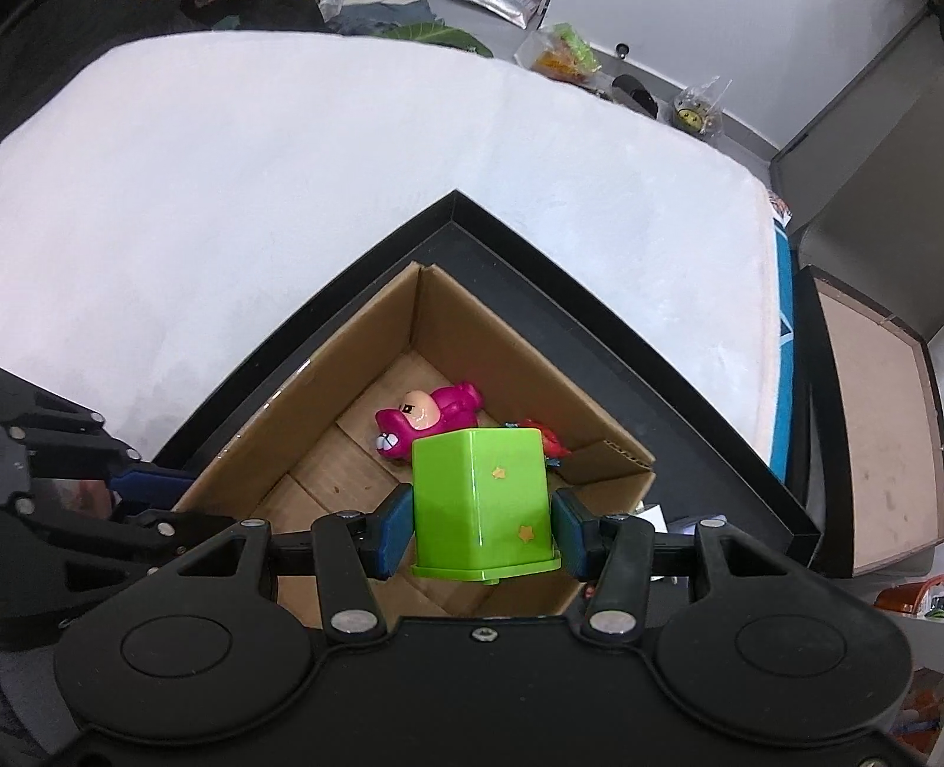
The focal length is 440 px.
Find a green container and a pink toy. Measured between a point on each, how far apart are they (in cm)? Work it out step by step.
Green container: pixel (479, 483), depth ≈ 12.8 cm
Pink toy: pixel (450, 408), depth ≈ 25.6 cm
Offset in the image plane ≈ 2.5 cm
Depth offset = 25.6 - 12.8 = 12.8 cm
Distance = sqrt(offset in the image plane^2 + depth offset^2) = sqrt(2.5^2 + 12.8^2) = 13.0 cm
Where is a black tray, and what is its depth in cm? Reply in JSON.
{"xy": [709, 472], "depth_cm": 31.8}
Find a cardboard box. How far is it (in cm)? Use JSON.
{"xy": [310, 459], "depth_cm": 26.3}
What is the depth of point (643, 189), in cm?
38.5
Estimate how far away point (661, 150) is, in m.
0.408
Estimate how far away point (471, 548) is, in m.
0.121
